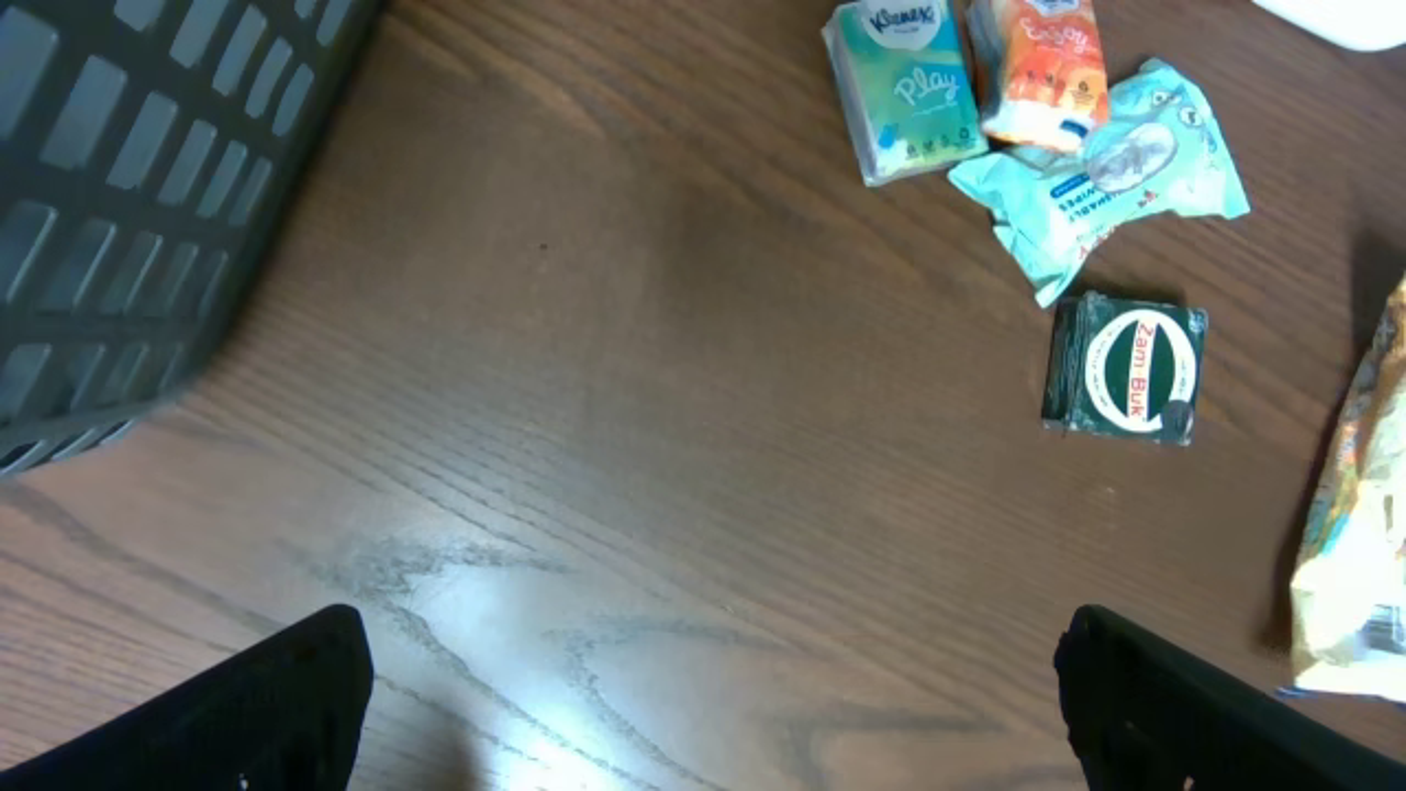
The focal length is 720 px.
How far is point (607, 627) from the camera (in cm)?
32.1
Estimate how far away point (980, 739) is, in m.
0.34
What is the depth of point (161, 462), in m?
0.30
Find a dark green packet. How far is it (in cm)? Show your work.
Pixel: (1125, 348)
Opposite edges: (1051, 357), (1197, 378)
Size in the image = √((1197 - 1051)² + (378 - 357)²) = 148 px
Actual size ≈ 6.5 cm
Distance = focal length × actual size / size in the image = 720 × 6.5 / 148 = 31.6 cm
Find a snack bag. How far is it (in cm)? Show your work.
Pixel: (1038, 45)
Opposite edges: (980, 80), (1103, 70)
Size in the image = √((1103 - 980)² + (80 - 70)²) = 123 px
Actual size ≈ 4.8 cm
Distance = focal length × actual size / size in the image = 720 × 4.8 / 123 = 28.1 cm
